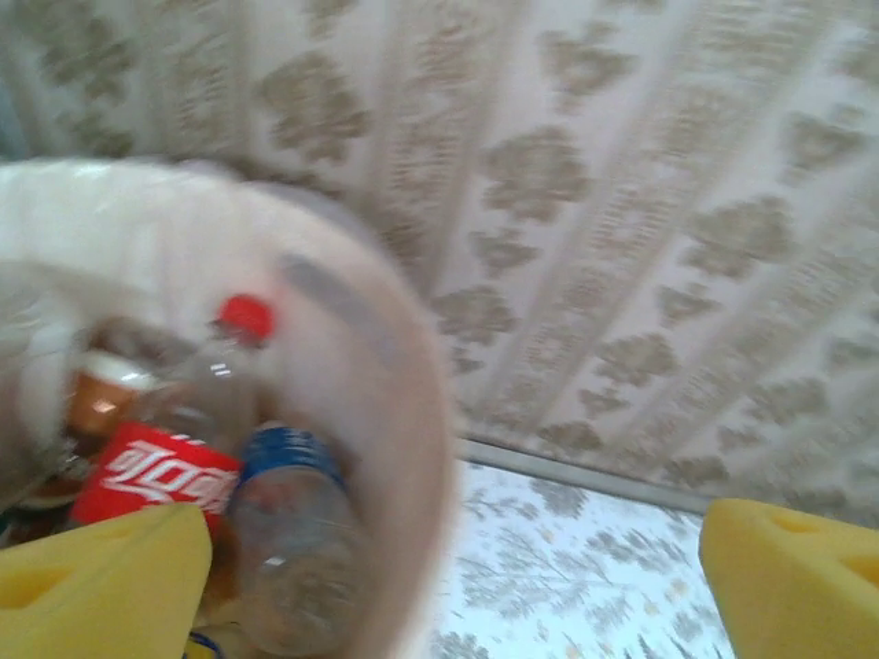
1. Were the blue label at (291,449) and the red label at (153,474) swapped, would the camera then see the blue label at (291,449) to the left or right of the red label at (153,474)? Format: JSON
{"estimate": "left"}
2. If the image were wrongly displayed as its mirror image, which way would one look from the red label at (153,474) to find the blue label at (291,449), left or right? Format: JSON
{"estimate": "left"}
